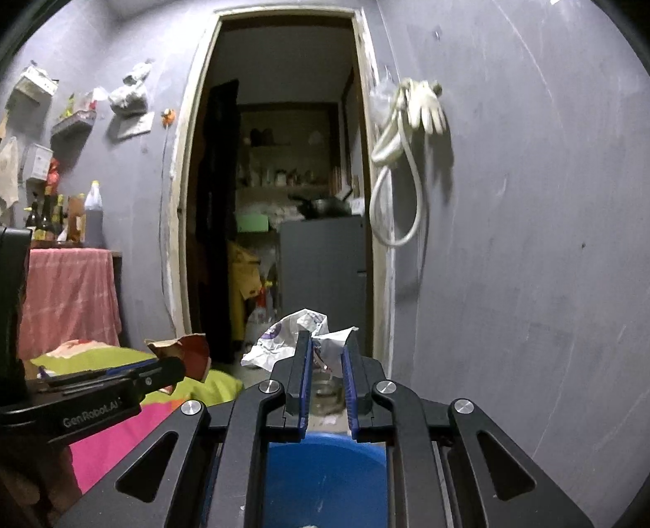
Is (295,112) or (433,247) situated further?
(295,112)

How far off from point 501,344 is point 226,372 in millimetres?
1406

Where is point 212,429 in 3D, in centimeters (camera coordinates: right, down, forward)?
(-3.4, 4.9, 5.9)

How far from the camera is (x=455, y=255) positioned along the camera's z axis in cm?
61.3

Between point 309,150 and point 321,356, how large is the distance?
2.20 metres

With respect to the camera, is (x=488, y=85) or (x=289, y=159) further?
(x=289, y=159)

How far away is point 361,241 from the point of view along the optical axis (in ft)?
3.99

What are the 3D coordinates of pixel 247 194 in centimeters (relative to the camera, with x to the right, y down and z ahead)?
(-63.4, -57.8, 197.4)

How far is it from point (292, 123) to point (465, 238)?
78.76 inches

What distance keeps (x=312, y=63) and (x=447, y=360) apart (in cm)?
196.1

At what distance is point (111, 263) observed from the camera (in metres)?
0.62

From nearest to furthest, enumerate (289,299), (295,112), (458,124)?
(458,124)
(289,299)
(295,112)

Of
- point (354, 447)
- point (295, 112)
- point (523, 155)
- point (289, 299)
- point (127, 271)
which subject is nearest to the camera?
point (354, 447)

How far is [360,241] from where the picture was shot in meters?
1.21

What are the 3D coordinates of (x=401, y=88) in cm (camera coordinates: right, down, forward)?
(24.5, -56.3, 64.8)

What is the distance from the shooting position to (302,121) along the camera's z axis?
6.693 feet

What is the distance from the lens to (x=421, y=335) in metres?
0.80

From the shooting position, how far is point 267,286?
1.75 m

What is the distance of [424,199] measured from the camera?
0.77 m

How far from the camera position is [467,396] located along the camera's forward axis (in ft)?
1.68

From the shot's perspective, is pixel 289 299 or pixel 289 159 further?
pixel 289 159

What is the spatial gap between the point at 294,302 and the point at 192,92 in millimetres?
1021

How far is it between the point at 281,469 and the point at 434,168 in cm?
83.5
